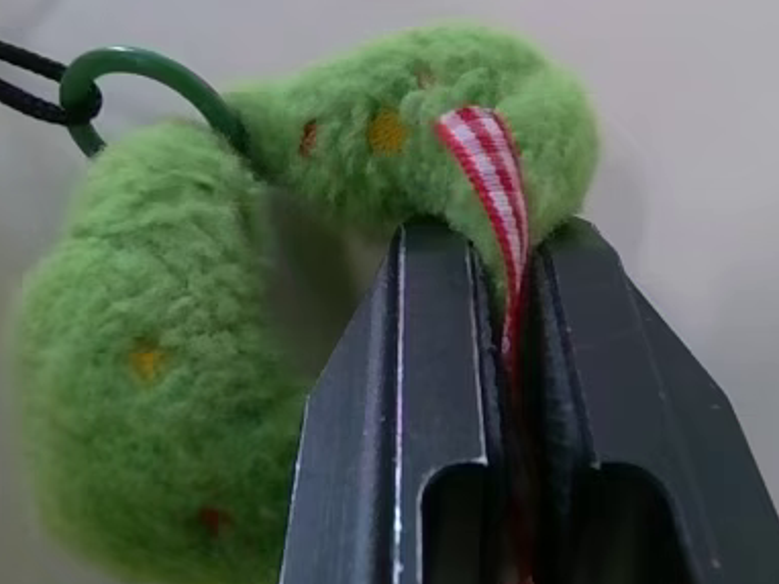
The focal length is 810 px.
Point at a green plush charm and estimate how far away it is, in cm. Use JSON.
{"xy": [200, 372], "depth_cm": 7.7}
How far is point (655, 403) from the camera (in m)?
0.063
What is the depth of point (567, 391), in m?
0.064
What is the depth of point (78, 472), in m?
0.076
